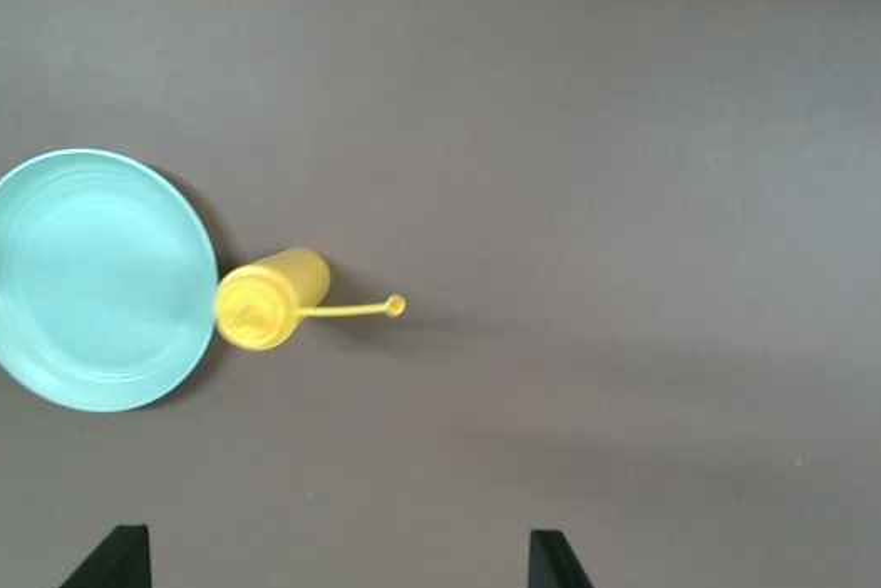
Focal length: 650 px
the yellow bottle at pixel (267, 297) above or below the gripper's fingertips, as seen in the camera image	above
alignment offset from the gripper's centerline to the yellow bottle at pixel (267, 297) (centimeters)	left 5.2; up 4.4
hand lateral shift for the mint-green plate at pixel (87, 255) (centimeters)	left 21.8
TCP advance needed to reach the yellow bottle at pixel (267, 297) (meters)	0.189
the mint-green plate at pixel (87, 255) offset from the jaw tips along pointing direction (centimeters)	34.8
